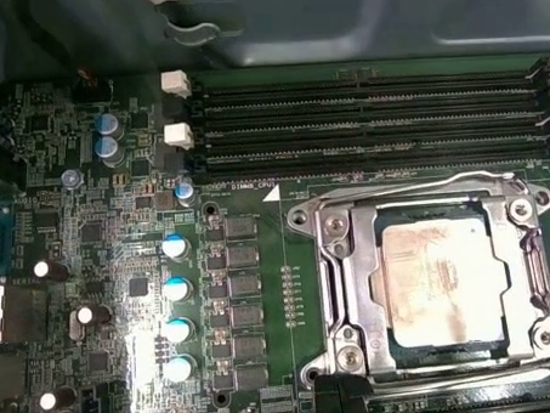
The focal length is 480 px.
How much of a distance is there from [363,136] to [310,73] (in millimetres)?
34

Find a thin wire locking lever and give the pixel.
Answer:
[432, 185]

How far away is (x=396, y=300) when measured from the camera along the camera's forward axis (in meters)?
0.16

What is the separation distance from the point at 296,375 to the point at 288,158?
0.08 meters

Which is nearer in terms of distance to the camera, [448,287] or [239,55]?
[448,287]

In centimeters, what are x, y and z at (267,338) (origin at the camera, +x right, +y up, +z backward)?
(-0.2, -4.6, -16.8)

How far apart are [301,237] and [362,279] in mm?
27

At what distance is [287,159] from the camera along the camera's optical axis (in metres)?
0.18

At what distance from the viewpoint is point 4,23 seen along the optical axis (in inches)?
6.11

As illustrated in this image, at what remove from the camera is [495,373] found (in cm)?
16.3

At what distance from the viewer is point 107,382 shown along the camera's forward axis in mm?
166

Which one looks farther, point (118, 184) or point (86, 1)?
point (118, 184)

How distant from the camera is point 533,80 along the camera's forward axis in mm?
186

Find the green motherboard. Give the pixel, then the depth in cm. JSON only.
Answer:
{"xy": [106, 208], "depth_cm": 18.0}

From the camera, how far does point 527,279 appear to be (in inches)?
6.55

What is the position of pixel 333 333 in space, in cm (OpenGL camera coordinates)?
(2.0, -4.4, -16.5)

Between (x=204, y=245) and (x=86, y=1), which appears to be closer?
(x=86, y=1)

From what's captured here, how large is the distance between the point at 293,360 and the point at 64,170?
0.11 metres

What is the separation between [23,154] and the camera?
185 mm
